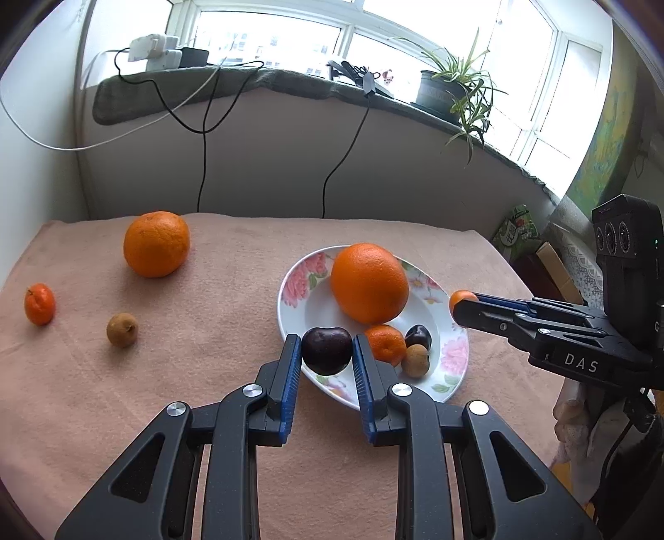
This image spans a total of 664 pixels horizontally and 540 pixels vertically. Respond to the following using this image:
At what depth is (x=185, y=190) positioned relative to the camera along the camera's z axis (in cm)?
38.2

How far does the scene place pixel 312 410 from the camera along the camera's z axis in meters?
0.165

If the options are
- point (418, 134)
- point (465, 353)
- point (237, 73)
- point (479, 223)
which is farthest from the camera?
point (479, 223)

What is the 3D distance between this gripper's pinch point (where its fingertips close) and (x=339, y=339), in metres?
0.017

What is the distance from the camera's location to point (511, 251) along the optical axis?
71.8cm

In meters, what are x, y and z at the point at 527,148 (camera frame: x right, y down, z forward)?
(1.597, -1.014, 1.369)

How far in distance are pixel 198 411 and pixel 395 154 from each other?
1.706 feet

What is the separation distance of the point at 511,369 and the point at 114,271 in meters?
0.452

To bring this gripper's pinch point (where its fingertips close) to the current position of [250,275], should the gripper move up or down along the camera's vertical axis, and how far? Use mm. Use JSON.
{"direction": "up", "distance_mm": 35}

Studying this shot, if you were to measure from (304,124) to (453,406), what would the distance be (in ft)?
1.411

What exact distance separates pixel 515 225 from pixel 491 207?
0.441ft

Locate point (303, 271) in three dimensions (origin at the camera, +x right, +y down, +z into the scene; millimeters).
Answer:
(-21, -5, 230)

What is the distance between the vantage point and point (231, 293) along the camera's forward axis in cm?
22.4

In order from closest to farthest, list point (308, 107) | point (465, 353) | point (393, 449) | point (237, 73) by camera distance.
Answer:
point (393, 449)
point (465, 353)
point (237, 73)
point (308, 107)

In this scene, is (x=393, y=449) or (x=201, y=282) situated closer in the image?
(x=393, y=449)

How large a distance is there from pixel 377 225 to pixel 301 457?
0.329 m

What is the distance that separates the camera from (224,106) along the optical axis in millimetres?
310

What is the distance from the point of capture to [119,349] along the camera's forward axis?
15.0 cm

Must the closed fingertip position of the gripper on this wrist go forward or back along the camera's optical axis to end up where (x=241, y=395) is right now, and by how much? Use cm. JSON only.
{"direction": "back", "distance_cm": 5.5}

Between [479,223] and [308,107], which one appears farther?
[479,223]

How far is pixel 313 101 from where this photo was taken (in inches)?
13.74

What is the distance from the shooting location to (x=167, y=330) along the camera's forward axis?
178mm

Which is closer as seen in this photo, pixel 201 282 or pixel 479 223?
pixel 201 282

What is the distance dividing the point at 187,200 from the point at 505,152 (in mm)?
2132

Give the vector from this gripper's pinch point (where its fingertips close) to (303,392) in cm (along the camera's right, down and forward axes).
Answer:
(-1.7, 5.1, 4.4)

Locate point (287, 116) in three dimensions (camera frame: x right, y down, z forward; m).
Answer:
(-0.064, -0.260, 0.354)

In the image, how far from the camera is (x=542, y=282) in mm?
631
